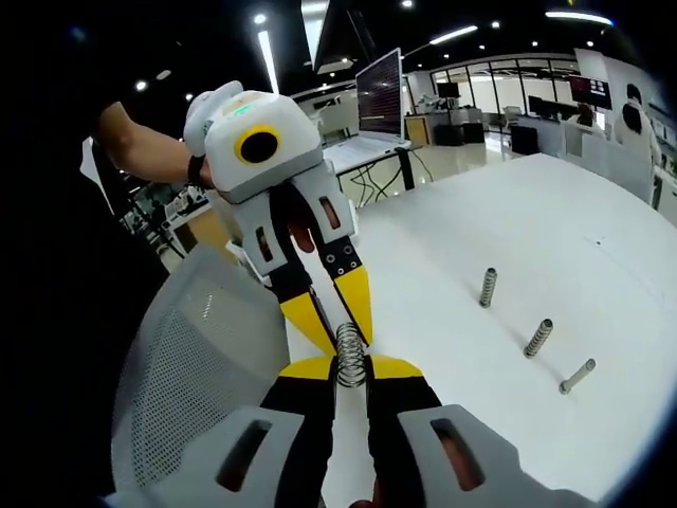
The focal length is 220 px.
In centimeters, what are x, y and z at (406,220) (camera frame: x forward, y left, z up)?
(47.9, -12.9, 8.3)

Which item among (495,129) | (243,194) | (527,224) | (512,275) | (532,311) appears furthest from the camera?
(495,129)

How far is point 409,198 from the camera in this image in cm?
56.7

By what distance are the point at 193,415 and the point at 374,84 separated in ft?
2.518

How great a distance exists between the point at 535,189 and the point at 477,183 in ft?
0.604

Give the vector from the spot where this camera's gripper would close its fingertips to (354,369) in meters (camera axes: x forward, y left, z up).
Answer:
(-0.015, 0.000, 0.001)

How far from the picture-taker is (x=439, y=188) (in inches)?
22.54

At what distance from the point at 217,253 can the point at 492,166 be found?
85.6 centimetres

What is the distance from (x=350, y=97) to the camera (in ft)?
15.077

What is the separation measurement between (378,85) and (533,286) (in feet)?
1.912

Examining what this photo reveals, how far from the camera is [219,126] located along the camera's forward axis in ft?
0.306

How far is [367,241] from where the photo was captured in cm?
45.4

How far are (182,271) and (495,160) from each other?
3.996 meters

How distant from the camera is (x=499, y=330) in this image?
215 millimetres

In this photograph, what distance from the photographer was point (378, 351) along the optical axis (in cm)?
25.2

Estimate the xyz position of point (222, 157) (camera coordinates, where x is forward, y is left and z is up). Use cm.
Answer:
(10.6, 7.2, 5.8)

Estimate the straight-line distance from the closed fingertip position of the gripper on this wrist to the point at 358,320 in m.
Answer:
0.025

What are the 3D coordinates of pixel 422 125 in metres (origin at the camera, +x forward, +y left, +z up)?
(4.034, -1.604, 2.860)

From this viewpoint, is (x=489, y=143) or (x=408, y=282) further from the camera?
(x=489, y=143)

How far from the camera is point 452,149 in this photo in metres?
3.729

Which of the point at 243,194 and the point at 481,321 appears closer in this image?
the point at 243,194

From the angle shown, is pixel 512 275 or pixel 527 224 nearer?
pixel 512 275

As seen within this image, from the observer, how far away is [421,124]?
4.033 metres

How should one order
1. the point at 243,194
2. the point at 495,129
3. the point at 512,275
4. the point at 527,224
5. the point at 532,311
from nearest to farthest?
the point at 243,194 → the point at 532,311 → the point at 512,275 → the point at 527,224 → the point at 495,129

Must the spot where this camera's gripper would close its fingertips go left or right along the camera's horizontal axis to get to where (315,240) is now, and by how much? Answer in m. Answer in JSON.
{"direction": "left", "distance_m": 0.026}

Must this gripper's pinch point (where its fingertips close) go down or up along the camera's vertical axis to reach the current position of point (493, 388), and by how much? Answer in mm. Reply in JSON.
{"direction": "down", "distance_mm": 73}

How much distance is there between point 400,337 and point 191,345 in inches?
10.19
